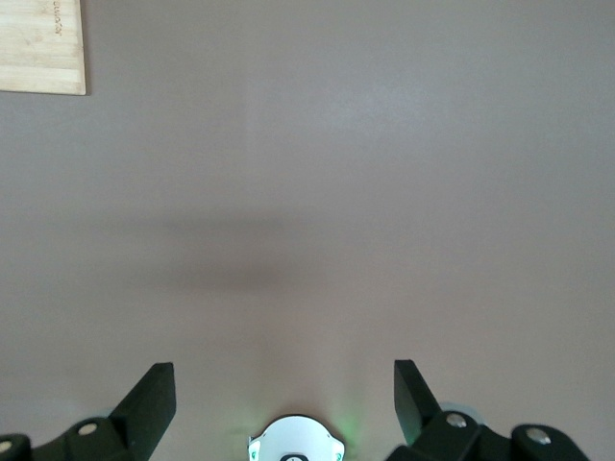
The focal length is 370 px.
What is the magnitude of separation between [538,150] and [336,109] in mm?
343

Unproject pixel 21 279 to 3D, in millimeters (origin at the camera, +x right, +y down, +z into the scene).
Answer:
(-523, 87, 667)

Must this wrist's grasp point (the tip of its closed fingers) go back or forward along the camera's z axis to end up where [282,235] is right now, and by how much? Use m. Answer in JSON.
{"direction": "forward", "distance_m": 0.483}

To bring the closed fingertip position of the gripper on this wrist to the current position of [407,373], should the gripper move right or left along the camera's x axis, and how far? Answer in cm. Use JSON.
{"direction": "right", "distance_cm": 4.8}

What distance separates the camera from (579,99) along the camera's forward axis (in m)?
0.596

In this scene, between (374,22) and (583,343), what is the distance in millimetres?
681

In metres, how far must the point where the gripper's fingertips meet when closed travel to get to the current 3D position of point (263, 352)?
0.561

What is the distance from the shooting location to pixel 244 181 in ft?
2.062

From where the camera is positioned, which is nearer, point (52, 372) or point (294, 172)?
point (294, 172)

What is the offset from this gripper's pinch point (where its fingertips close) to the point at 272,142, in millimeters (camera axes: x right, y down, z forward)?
(-51, -207, 451)

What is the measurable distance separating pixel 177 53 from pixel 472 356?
2.422ft

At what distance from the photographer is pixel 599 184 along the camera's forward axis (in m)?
0.624

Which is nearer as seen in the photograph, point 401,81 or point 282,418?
point 401,81

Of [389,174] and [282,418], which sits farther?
[282,418]

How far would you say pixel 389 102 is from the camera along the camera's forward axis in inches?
23.63

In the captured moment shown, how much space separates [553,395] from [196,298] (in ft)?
2.304

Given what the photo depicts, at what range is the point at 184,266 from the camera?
66.0 centimetres

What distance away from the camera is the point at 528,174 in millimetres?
622

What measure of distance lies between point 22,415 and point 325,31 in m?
0.908

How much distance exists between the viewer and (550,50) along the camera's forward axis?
0.582 metres

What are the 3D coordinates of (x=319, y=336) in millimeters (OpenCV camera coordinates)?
(18, 193, 686)

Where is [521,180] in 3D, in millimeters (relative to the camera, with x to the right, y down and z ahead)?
(357, -88, 624)

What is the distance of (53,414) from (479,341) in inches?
32.87

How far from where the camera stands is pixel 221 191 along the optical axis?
63.2 cm

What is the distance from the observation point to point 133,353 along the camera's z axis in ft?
2.287
